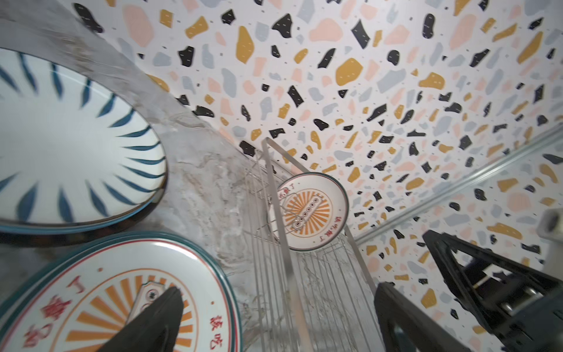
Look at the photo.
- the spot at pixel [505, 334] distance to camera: 17.5 cm
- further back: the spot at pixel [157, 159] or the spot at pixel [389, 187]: the spot at pixel [389, 187]
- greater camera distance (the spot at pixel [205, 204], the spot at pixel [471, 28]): the spot at pixel [471, 28]
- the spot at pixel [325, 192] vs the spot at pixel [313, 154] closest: the spot at pixel [325, 192]
